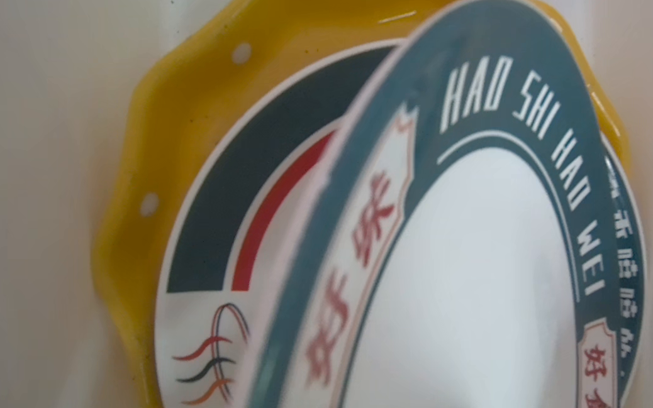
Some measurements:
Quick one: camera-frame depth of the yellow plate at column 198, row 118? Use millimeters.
I'd estimate 144 millimeters.

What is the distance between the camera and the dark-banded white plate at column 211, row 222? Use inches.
5.3 inches, roughly.

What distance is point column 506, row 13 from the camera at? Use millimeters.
About 79 millimeters from the camera.

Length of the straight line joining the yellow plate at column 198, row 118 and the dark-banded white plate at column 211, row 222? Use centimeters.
Approximately 3.2 centimeters.

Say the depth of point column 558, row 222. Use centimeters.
I'd say 11.4 centimeters.

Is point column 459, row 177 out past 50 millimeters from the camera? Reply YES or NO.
YES

